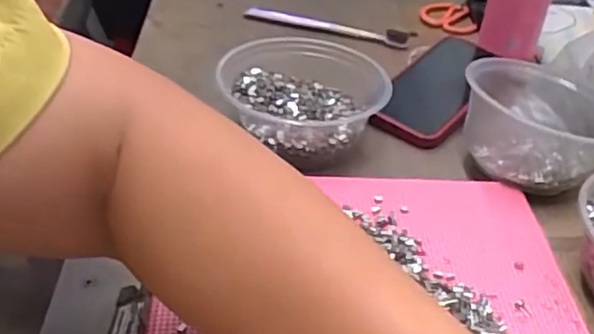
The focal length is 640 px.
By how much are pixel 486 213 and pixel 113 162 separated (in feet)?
0.949

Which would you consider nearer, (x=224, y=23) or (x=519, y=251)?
(x=519, y=251)

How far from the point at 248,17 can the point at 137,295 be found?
42.9 centimetres

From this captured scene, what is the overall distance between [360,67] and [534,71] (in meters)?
0.159

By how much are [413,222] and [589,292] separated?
133mm

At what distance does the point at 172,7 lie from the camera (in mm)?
776

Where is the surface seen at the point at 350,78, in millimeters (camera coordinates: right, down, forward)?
(48, -75, 554)

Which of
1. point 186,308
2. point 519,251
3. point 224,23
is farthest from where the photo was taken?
point 224,23

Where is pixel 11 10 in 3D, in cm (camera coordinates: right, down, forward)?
(-10.6, -5.7, 25.8)

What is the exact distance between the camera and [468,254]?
1.385 feet

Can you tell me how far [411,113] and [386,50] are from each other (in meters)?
0.106

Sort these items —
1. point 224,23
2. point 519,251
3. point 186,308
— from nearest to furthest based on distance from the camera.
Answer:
point 186,308, point 519,251, point 224,23

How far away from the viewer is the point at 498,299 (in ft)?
1.282

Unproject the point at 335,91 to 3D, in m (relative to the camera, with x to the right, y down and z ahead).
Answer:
(0.036, -0.064, 0.560)

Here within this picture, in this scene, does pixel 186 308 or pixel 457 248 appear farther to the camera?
pixel 457 248

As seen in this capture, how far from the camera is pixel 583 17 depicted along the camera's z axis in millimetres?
768

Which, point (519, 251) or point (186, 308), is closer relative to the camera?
point (186, 308)

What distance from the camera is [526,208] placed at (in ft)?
1.513

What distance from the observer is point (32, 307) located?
1232mm

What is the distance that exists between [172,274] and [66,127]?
0.073 m

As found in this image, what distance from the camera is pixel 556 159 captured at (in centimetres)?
48.8

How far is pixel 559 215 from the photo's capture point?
48.6 cm

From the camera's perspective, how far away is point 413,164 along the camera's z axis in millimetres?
544
